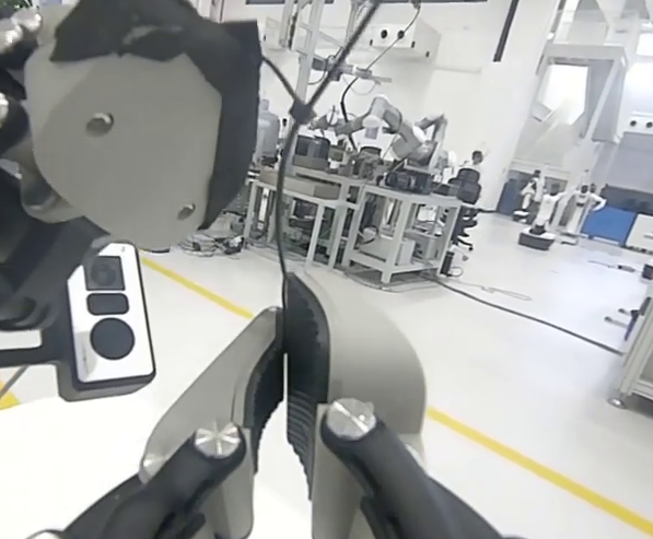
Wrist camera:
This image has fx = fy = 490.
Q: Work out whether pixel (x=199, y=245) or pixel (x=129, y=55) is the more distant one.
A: Pixel (x=199, y=245)
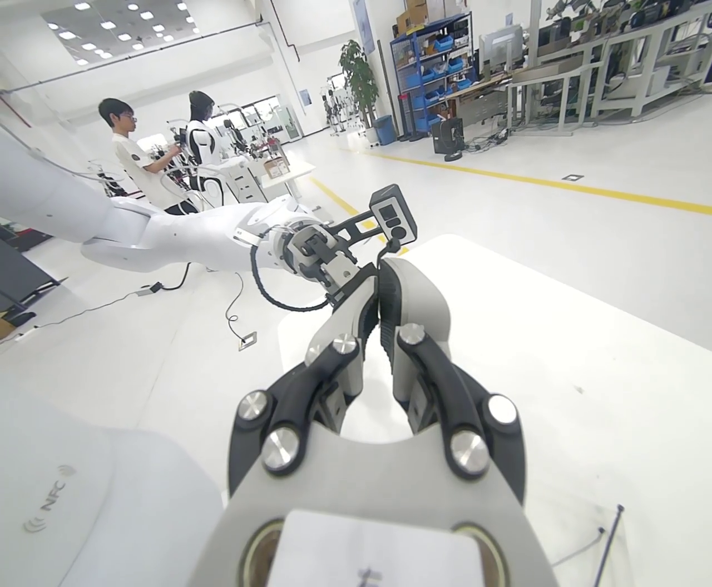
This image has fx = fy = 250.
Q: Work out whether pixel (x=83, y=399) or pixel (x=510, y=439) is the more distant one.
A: Pixel (x=83, y=399)
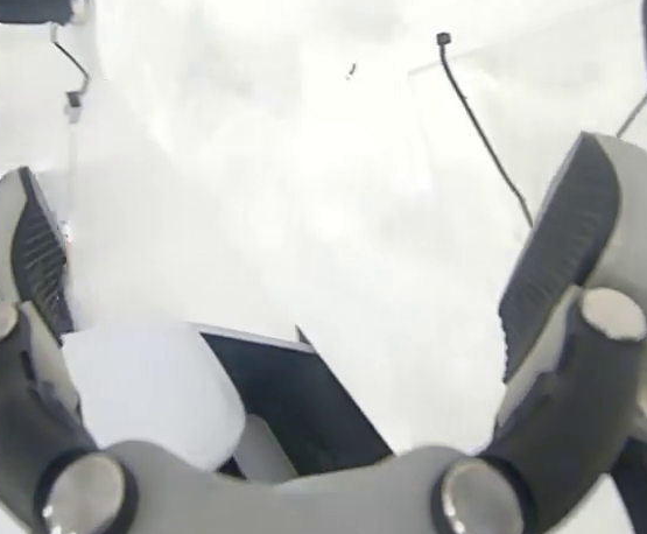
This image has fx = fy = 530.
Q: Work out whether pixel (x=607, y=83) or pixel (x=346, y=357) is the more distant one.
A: Pixel (x=346, y=357)
